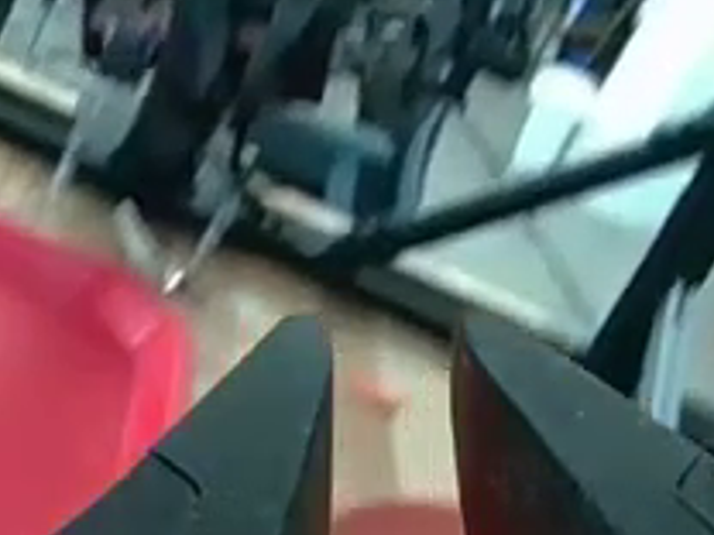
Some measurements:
Checking: how far is the surface at (x=66, y=385) from my camera right now (centimetres)? Tell me briefly.

The depth is 51.2 centimetres.

Checking: how far is the surface at (x=468, y=200) from my camera right now (centimetres)? Tell me briefly.

The depth is 79.9 centimetres.

Checking: how far is the surface at (x=224, y=426) from my camera right now (centimetres)? Tell me briefly.

The depth is 7.9 centimetres.

Checking: how far is the surface at (x=478, y=461) from my camera right now (centimetres)? Tell me briefly.

The depth is 9.6 centimetres.

